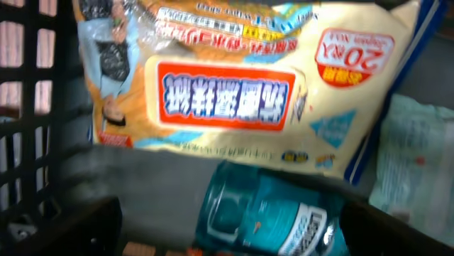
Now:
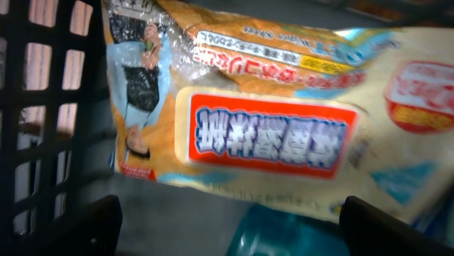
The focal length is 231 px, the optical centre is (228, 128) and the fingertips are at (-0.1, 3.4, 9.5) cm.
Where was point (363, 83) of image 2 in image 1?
[296, 48]
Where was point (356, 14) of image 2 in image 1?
out of view
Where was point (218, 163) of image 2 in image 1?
[185, 124]
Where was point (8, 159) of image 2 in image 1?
out of view
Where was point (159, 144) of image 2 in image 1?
[133, 110]
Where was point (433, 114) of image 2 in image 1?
[350, 72]
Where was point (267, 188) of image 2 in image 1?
[229, 144]
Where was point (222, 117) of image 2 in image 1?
[185, 83]
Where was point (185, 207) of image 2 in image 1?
[162, 172]
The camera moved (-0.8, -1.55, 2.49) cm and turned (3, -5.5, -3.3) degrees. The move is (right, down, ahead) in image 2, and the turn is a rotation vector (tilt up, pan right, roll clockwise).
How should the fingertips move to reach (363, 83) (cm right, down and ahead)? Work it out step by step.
Match in image 1: (296, 48)
Lens distortion: small
Without the rotation = (296, 48) rotated by (-3, 5.5, 3.3) degrees = (324, 64)
Shift in x = 324 - 363 = -39 px
Pixels from centre = 324 - 228 = 96 px
Depth = (focal length · move right - pixels from centre · move ahead) / shift = (231 · (-0.8) - 96 · 2.49) / (-39) = (-184.8 - 239.04) / (-39) = -423.84 / (-39) = 10.9 cm
Right of the camera = (x - centre x) · depth / focal length = (363 - 228) · 10.9 / 231 = 6.4 cm
Down from the camera = (y - centre y) · depth / focal length = (83 - 128) · 10.9 / 231 = -2.1 cm
Offset = (right, down, depth) - fingertips = (6.4, -2.1, 10.9) - (-0.1, 3.4, 9.5) = (6.5, -5.5, 1.4) cm
Between the fingers? no
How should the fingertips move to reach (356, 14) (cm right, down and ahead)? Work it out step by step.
Match in image 1: out of view, so can't triangulate
Depth ≈ 14.2 cm
Right of the camera ≈ 8.0 cm
Down from the camera ≈ -7.1 cm
Offset = (right, down, depth) - fingertips = (8.0, -7.1, 14.2) - (-0.1, 3.4, 9.5) = (8.1, -10.5, 4.7) cm
Between the fingers? no
